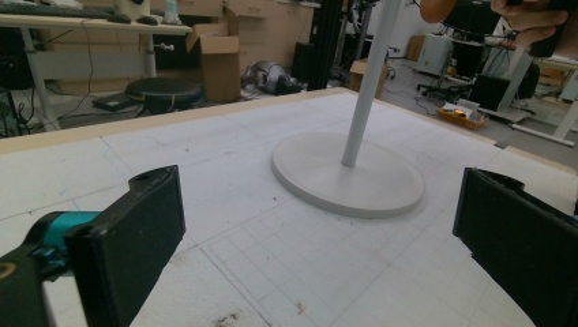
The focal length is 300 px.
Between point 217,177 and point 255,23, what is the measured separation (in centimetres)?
282.0

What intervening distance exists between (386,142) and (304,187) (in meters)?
0.258

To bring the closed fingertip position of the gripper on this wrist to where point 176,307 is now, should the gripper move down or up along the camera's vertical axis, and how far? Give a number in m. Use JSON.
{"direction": "down", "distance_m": 0.095}

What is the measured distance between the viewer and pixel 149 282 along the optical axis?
70 mm

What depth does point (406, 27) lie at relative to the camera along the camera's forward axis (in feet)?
14.528

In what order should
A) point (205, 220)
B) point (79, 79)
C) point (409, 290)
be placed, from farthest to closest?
point (79, 79) → point (205, 220) → point (409, 290)

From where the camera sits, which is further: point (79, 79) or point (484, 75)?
point (484, 75)

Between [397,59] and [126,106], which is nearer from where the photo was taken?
[126,106]

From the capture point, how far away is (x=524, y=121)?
10.514 feet

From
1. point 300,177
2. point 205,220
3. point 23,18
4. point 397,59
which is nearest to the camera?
point 205,220

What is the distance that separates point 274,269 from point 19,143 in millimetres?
364

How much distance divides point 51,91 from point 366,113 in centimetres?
230.3

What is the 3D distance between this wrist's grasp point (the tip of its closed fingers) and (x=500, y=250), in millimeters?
61

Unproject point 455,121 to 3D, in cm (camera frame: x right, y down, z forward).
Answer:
(155.7, -38.8, 275.2)

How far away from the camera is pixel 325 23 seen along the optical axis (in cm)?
188.9

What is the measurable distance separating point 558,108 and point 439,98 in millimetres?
1382

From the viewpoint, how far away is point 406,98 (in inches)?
129.95

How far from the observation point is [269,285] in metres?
0.236

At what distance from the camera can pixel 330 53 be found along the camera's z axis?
6.488 feet

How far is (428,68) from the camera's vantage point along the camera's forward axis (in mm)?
3748

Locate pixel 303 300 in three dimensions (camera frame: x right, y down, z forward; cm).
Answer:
(1.1, 10.6, 22.8)

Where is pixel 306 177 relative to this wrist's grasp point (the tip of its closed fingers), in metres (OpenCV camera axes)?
(0.011, 0.010, 0.252)

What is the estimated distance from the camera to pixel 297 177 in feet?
1.190

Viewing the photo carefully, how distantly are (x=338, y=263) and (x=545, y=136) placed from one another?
11.756 ft

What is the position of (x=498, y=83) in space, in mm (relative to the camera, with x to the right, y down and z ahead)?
(2127, -812, 2988)

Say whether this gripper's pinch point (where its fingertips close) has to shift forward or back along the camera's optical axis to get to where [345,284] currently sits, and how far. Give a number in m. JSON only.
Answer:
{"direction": "forward", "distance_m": 0.134}

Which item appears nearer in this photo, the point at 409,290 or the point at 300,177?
the point at 409,290
